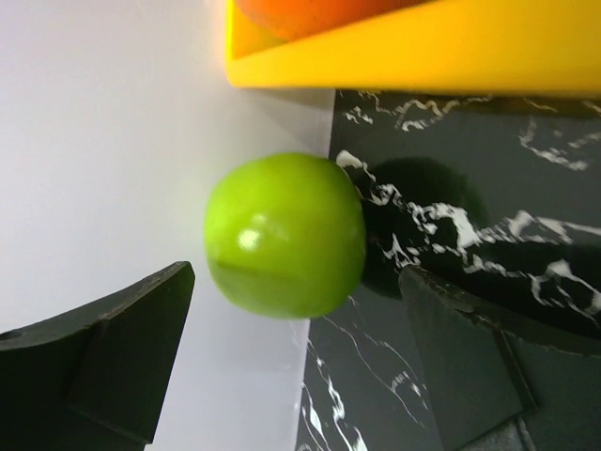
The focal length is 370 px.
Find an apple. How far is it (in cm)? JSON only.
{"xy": [285, 235], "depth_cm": 14.0}
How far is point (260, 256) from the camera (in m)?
0.143
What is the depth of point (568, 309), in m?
0.095
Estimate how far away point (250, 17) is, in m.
0.104
